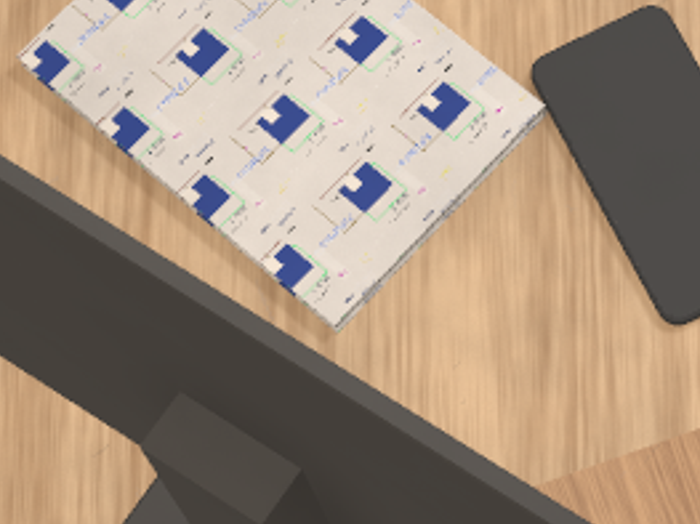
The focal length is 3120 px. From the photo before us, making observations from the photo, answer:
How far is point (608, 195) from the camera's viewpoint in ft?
4.749

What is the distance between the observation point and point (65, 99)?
1511 millimetres

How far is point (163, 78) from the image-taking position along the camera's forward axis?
149.7cm

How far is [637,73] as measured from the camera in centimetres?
146.8

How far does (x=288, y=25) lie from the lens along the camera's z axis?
1.498 meters

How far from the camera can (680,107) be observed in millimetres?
1458
